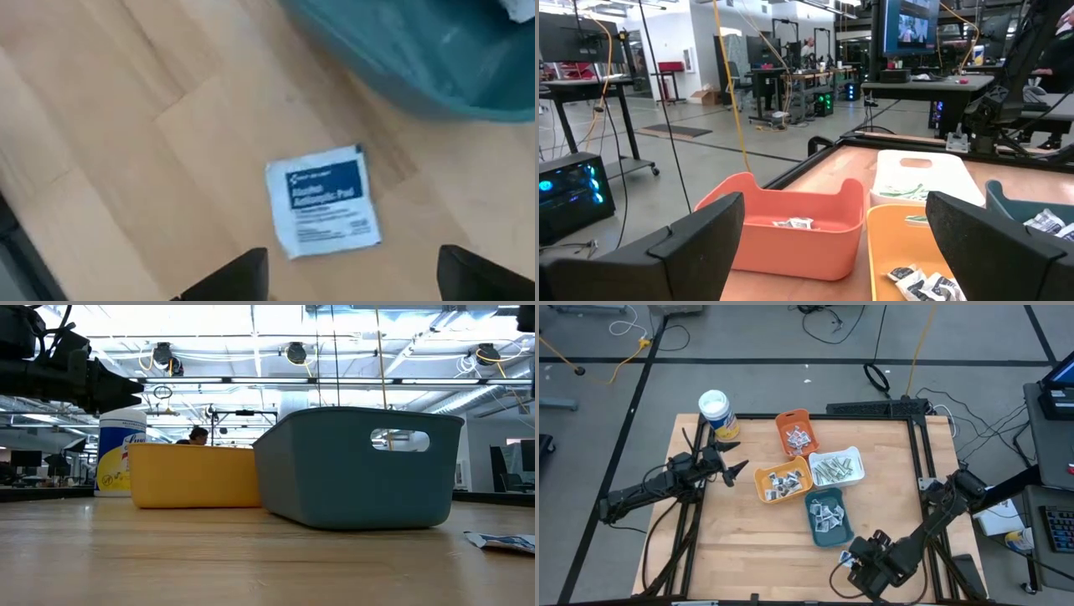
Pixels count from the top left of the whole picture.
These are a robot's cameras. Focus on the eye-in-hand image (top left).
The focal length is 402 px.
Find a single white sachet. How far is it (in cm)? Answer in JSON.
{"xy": [321, 201], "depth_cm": 18.7}
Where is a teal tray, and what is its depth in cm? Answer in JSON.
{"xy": [459, 54], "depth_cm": 18.6}
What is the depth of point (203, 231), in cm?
19.2
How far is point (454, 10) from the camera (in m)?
0.19
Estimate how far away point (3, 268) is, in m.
0.20
